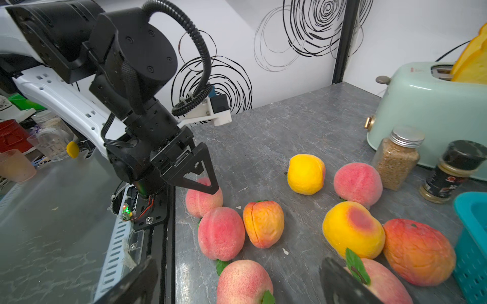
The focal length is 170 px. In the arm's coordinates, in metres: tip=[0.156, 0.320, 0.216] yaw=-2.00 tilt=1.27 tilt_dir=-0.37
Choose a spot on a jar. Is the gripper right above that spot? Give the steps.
Jar: at (396, 157)
Spot straight below the gripper: (259, 295)
Gap right in the image: about 0.250 m
Gap up in the image: about 0.173 m
Image right, in the arm's axes = (cos(yaw), sin(yaw)) = (cos(-2.00), sin(-2.00)) = (-0.416, -0.909)
Image up, in the arm's axes = (-sin(yaw), cos(yaw)) = (0.909, -0.416)
Move = gap right * image right + gap up * image up = 0.250 * (-0.416, -0.909) + 0.173 * (0.909, -0.416) = (0.053, -0.299) m
New position = tip + move = (0.156, 0.320) + (0.053, -0.299) = (0.209, 0.021) m
Length of the move = sqrt(0.053^2 + (-0.299)^2) = 0.304 m
Lined up (within 0.02 m)? 0.304 >= 0.02, so no
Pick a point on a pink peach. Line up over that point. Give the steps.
Pink peach: at (222, 229)
Spot straight below the gripper: (259, 295)
Gap right in the image: about -0.050 m
Gap up in the image: about 0.074 m
Image right, in the arm's axes = (cos(yaw), sin(yaw)) = (cos(-2.00), sin(-2.00)) = (-0.416, -0.909)
Image up, in the arm's axes = (-sin(yaw), cos(yaw)) = (0.909, -0.416)
Move = gap right * image right + gap up * image up = -0.050 * (-0.416, -0.909) + 0.074 * (0.909, -0.416) = (0.088, 0.015) m
New position = tip + move = (0.156, 0.320) + (0.088, 0.015) = (0.244, 0.335) m
Length of the move = sqrt(0.088^2 + 0.015^2) = 0.089 m
Lined up already (within 0.02 m)? 0.089 >= 0.02, so no
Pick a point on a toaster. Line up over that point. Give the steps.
Toaster: at (425, 101)
Spot straight below the gripper: (259, 295)
Gap right in the image: about 0.314 m
Gap up in the image: about 0.242 m
Image right, in the arm's axes = (cos(yaw), sin(yaw)) = (cos(-2.00), sin(-2.00)) = (-0.416, -0.909)
Image up, in the arm's axes = (-sin(yaw), cos(yaw)) = (0.909, -0.416)
Move = gap right * image right + gap up * image up = 0.314 * (-0.416, -0.909) + 0.242 * (0.909, -0.416) = (0.089, -0.386) m
New position = tip + move = (0.156, 0.320) + (0.089, -0.386) = (0.245, -0.066) m
Length of the move = sqrt(0.089^2 + (-0.386)^2) = 0.396 m
Lined up already (within 0.02 m)? 0.396 >= 0.02, so no
